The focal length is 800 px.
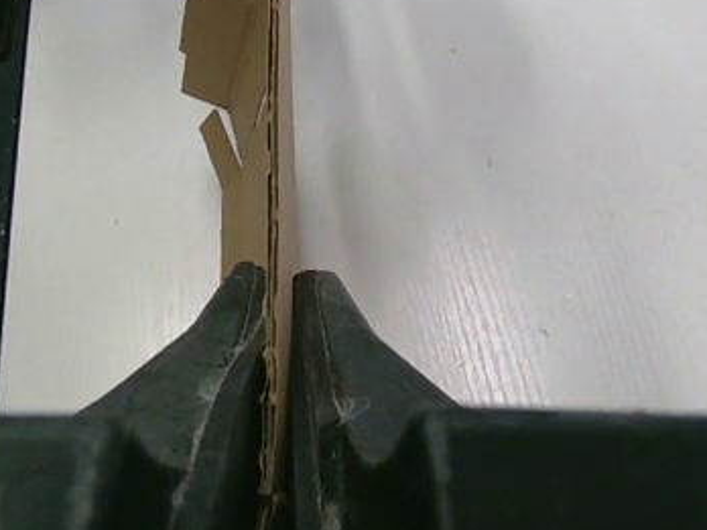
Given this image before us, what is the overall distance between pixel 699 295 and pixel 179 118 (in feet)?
1.076

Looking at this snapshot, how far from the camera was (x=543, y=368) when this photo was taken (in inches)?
16.47

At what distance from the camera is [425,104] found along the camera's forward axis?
50.1 cm

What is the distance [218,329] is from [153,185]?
40.8 centimetres

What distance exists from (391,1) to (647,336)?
0.280 meters

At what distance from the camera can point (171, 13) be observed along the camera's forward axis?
22.24 inches

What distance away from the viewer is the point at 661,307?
0.426m

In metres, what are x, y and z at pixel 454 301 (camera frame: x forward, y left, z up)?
(0.440, -0.054, -0.019)

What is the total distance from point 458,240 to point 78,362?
0.226 m

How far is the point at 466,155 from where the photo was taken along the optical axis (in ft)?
1.575

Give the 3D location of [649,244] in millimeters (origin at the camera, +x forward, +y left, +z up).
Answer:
(442, -159, 12)

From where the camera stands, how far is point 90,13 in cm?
57.5

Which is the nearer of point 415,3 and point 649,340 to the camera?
point 649,340

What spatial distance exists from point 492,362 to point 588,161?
136 mm

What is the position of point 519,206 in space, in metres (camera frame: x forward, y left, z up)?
(0.461, -0.094, 0.034)

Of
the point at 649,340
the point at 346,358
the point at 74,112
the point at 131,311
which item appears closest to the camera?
the point at 346,358

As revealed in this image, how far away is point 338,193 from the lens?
47.8 centimetres

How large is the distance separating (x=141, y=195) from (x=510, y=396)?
252mm

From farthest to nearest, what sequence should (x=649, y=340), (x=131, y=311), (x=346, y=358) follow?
(x=131, y=311)
(x=649, y=340)
(x=346, y=358)

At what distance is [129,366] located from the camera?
44.4cm

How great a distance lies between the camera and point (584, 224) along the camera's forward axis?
1.481 feet

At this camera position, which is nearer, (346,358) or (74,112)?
(346,358)

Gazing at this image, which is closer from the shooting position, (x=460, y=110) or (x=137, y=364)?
(x=137, y=364)
